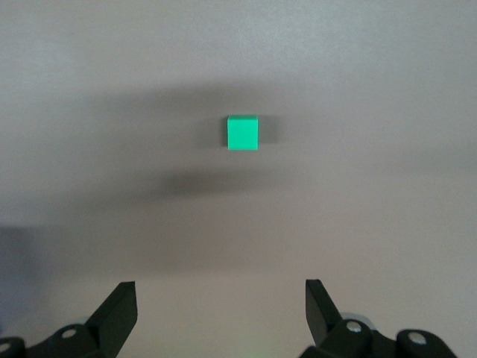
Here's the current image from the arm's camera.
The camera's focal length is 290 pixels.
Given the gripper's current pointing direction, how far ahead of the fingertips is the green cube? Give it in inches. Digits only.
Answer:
7.3
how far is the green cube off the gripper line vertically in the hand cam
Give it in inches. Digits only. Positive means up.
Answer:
+3.7
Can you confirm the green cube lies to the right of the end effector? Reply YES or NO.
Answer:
YES
